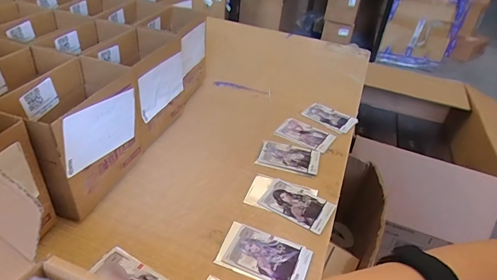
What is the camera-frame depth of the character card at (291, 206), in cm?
50.9
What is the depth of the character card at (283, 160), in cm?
59.6
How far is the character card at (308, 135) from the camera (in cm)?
65.7
